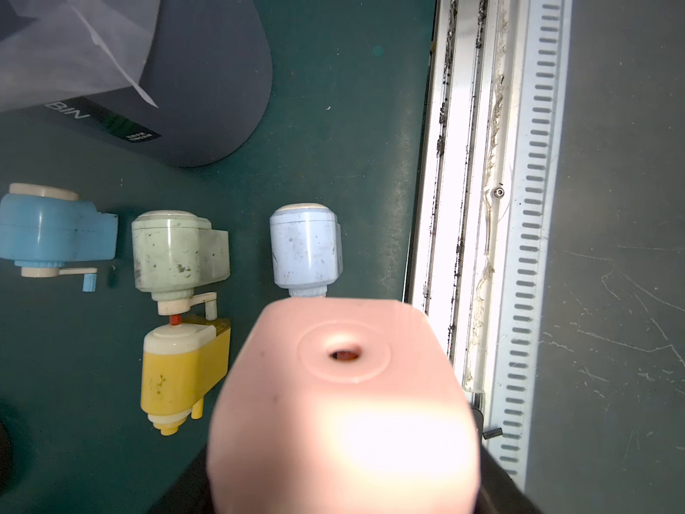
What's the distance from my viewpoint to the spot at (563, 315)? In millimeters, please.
290 millimeters or so.

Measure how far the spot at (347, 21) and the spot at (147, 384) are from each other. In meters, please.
Best guess: 0.382 meters.

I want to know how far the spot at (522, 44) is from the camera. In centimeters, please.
28.8 centimeters from the camera.

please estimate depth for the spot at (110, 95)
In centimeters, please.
It's 16.7 centimeters away.

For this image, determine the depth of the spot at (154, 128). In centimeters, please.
21.6 centimeters or so.

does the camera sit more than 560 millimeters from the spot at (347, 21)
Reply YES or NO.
NO.

